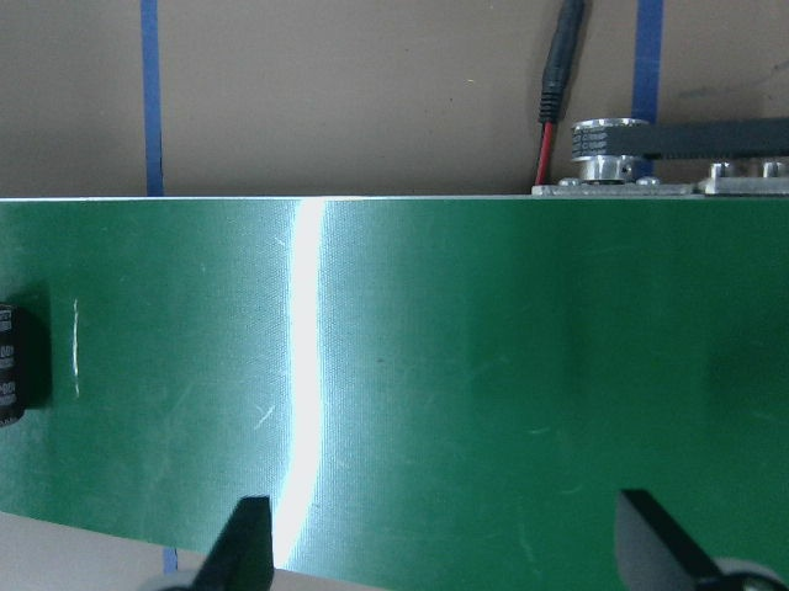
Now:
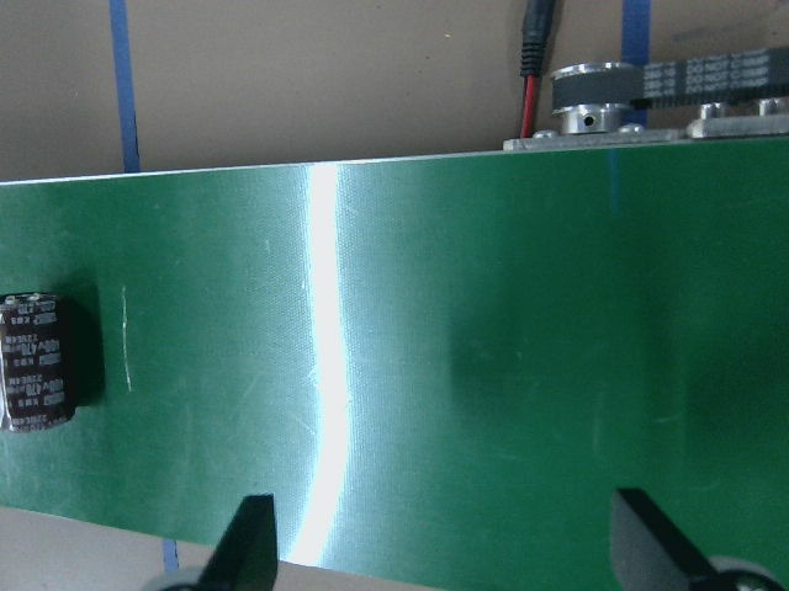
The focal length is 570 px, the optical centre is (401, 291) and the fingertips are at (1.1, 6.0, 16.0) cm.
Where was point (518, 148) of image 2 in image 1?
[546, 194]
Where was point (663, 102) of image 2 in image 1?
[673, 156]
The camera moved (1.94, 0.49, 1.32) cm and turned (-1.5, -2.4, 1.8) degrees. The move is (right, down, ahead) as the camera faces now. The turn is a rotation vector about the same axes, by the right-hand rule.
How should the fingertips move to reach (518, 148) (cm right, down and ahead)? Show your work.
Same point in image 1: (546, 194)
Lens distortion: small
With the camera's turn undone = (546, 194) rotated by (1.5, 2.4, -1.8) degrees = (569, 172)
Shift in x = 569 − 518 = 51 px
Pixels from centre = 569 − 401 = 168 px
Depth = (focal length × move right − pixels from centre × move ahead) ÷ shift = (570 × 1.94 − 168 × 1.32) ÷ 51 = (1105.8 − 221.76) ÷ 51 = 884.04 ÷ 51 = 17.3 cm
Right of the camera = (x − centre x) × depth ÷ focal length = (518 − 401) × 17.3 ÷ 570 = 3.6 cm
Down from the camera = (y − centre y) × depth ÷ focal length = (148 − 291) × 17.3 ÷ 570 = -4.3 cm
From the fingertips = (right, down, depth) − fingertips = (3.6, -4.3, 17.3) − (1.1, 6.0, 16.0) = (2.5, -10.3, 1.3) cm
Between the fingers? no
